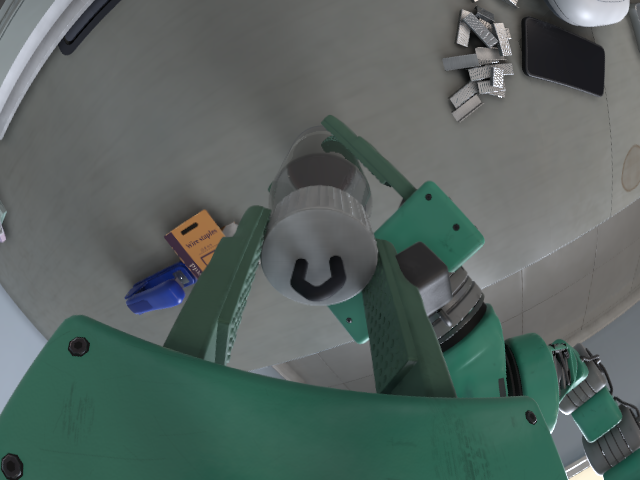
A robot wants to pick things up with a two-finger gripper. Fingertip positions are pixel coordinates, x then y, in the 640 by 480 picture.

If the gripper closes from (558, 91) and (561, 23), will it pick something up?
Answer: Yes

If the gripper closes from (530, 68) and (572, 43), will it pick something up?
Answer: No

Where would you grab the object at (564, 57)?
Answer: [[565, 24], [565, 94]]

